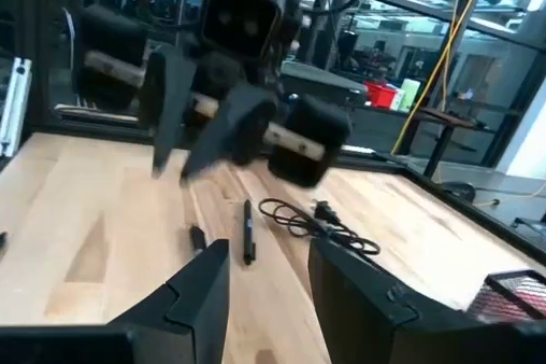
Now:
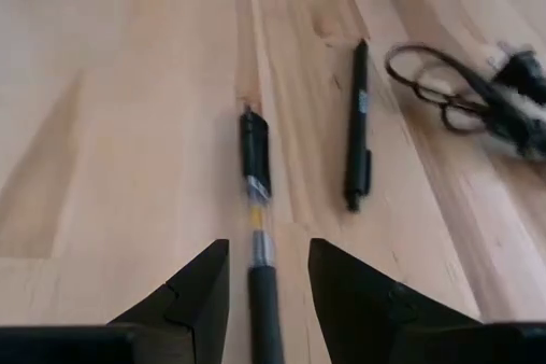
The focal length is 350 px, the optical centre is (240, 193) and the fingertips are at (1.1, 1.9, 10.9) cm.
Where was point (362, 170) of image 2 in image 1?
[251, 250]
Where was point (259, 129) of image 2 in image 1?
[200, 234]
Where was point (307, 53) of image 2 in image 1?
[220, 205]
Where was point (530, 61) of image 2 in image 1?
[325, 205]
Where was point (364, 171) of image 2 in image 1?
[252, 250]
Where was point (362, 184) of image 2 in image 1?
[252, 255]
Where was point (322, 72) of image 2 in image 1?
[228, 213]
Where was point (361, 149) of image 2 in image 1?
[250, 241]
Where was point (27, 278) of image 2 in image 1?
[96, 290]
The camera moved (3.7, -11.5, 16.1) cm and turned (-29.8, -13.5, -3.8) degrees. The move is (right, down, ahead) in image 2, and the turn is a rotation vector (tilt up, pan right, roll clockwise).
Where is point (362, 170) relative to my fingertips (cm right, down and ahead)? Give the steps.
Match in image 1: (251, 250)
Lens distortion: small
With the camera's turn undone = (251, 250) rotated by (29.8, 13.5, 3.8) degrees = (343, 63)
Disparity in y = 63 - 170 = -107 px
Pixels from centre = 63 - 193 = -130 px
Depth = (focal length * move down - pixels from centre * move ahead) / disparity = (350 * (-11.5) - (-130) * 16.1) / (-107) = (-4025 - (-2093)) / (-107) = -1932 / (-107) = 18.1 cm
Right of the camera = (x - centre x) * depth / focal length = (362 - 240) * 18.1 / 350 = 6.3 cm
Down from the camera = (y - centre y) * depth / focal length = (170 - 193) * 18.1 / 350 = -1.2 cm
From the fingertips = (right, down, depth) - fingertips = (6.3, -1.2, 18.1) - (1.1, 1.9, 10.9) = (5.2, -3.1, 7.2) cm
Between the fingers? no
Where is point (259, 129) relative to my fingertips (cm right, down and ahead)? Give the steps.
Match in image 1: (200, 234)
Lens distortion: small
With the camera's turn undone = (200, 234) rotated by (29.8, 13.5, 3.8) degrees = (289, 43)
Disparity in y = 43 - 129 = -86 px
Pixels from centre = 43 - 193 = -150 px
Depth = (focal length * move down - pixels from centre * move ahead) / disparity = (350 * (-11.5) - (-150) * 16.1) / (-86) = (-4025 - (-2415)) / (-86) = -1610 / (-86) = 18.7 cm
Right of the camera = (x - centre x) * depth / focal length = (259 - 240) * 18.7 / 350 = 1.0 cm
Down from the camera = (y - centre y) * depth / focal length = (129 - 193) * 18.7 / 350 = -3.4 cm
From the fingertips = (right, down, depth) - fingertips = (1.0, -3.4, 18.7) - (1.1, 1.9, 10.9) = (-0.1, -5.3, 7.8) cm
Between the fingers? no
